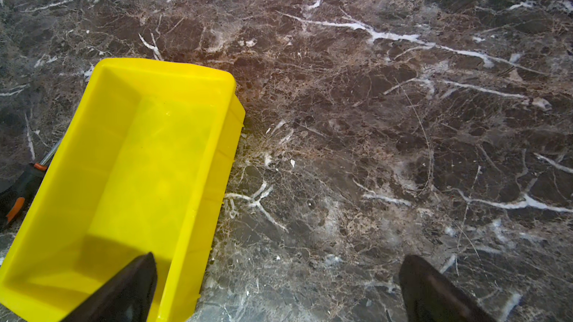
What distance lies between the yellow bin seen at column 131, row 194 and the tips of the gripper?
I'd put it at 10.8 inches.
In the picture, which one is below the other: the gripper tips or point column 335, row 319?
In the picture, point column 335, row 319 is below the gripper tips.
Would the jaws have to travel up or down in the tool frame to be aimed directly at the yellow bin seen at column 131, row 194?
The gripper should go down.
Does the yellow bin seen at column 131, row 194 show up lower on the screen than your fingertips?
No.
